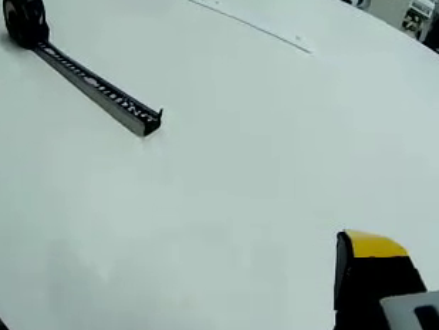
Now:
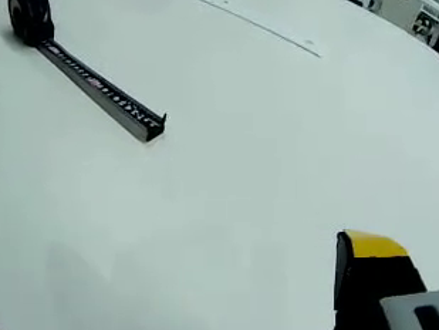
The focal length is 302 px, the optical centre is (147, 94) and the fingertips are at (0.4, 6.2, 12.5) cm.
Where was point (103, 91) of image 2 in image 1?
[99, 90]
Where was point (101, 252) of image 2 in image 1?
[102, 251]
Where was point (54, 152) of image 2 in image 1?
[54, 150]
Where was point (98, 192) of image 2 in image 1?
[99, 187]
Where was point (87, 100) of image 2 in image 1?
[84, 99]
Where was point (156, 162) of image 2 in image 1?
[154, 159]
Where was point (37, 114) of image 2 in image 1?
[36, 113]
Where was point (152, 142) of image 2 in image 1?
[149, 138]
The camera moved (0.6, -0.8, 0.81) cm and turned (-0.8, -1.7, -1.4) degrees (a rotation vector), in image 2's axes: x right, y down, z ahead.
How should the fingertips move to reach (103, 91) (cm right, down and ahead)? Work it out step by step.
Match in image 1: (99, 90)
Lens distortion: small
With the camera's turn undone = (99, 90) rotated by (0.8, 1.7, 1.4) degrees = (108, 85)
Shift in y = 85 - 91 = -6 px, too small to triangulate
Depth ≈ 33.6 cm
Right of the camera = (x - centre x) · depth / focal length = (103 - 147) · 33.6 / 302 = -4.9 cm
Down from the camera = (y - centre y) · depth / focal length = (91 - 94) · 33.6 / 302 = -0.3 cm
Offset = (right, down, depth) - fingertips = (-4.9, -0.3, 33.6) - (0.4, 6.2, 12.5) = (-5.3, -6.5, 21.1) cm
Between the fingers? no
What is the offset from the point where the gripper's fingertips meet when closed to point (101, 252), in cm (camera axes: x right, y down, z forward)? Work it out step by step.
Match in image 1: (102, 251)
Lens distortion: too large to triangulate
Depth ≈ 20.6 cm
Right of the camera ≈ -3.5 cm
Down from the camera ≈ 12.0 cm
Offset = (right, down, depth) - fingertips = (-3.5, 12.0, 20.6) - (0.4, 6.2, 12.5) = (-3.9, 5.8, 8.1) cm
Between the fingers? no
